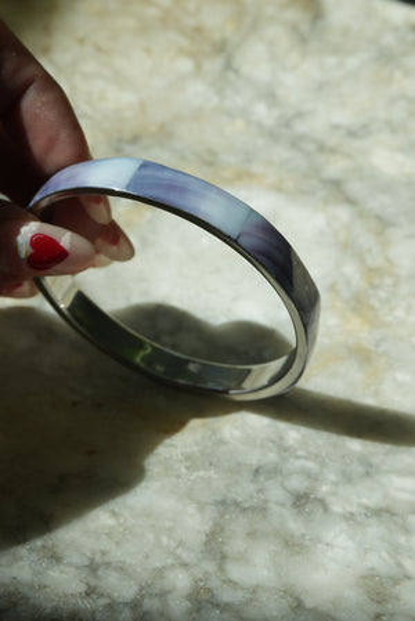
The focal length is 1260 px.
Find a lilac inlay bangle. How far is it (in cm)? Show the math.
Location: (217, 224)
Opposite edges: (60, 172), (303, 371)
Apparent size = √((303 - 60)² + (371 - 172)²) = 314 px
True size ≈ 6.5 cm
Distance from the camera = focal length · true size / apparent size = 1260 · 6.5 / 314 = 26.1 cm
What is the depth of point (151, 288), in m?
0.32
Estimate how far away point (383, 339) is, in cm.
30.2
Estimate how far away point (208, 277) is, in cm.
32.2
